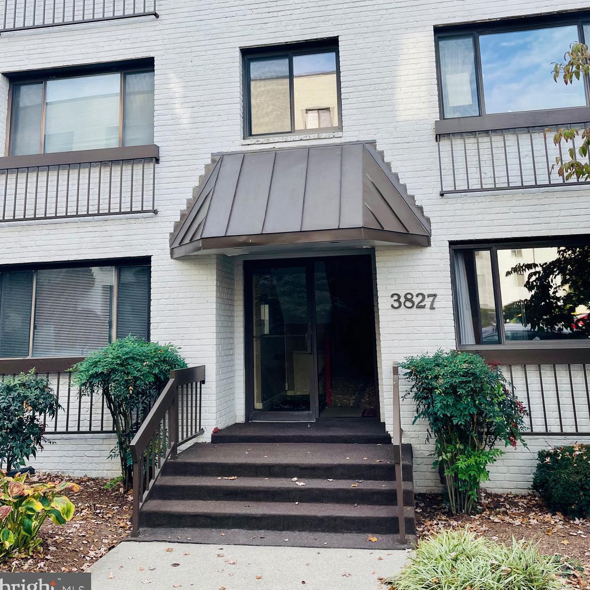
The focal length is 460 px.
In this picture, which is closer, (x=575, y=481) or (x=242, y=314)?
(x=575, y=481)

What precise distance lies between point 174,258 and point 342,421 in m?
3.33

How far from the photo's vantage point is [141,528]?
461cm

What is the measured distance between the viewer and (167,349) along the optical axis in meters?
5.90

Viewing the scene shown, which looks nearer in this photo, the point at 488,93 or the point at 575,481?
the point at 575,481

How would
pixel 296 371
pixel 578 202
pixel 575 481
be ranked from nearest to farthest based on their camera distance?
pixel 575 481 < pixel 578 202 < pixel 296 371

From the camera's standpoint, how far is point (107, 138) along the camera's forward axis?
7.12 metres

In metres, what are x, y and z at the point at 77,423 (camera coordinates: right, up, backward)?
(-3.00, -1.78, -6.33)

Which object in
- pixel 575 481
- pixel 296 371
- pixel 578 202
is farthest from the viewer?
pixel 296 371

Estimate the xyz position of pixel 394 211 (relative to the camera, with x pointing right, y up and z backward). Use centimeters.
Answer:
(124, 104, -574)

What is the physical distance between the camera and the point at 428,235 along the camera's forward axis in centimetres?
595

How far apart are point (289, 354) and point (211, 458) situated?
2098 millimetres

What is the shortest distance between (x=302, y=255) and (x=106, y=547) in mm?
4422

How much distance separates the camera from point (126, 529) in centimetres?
472

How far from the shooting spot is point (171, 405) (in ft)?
17.7

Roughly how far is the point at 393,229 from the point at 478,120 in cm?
204

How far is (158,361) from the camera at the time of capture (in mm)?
5551

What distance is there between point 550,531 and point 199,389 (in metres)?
4.28

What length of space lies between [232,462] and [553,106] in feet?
20.4

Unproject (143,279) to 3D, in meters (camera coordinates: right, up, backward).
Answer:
(-2.23, 0.23, -6.73)

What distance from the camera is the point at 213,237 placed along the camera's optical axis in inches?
218

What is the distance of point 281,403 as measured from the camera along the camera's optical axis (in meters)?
6.87

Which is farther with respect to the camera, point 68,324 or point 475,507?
point 68,324
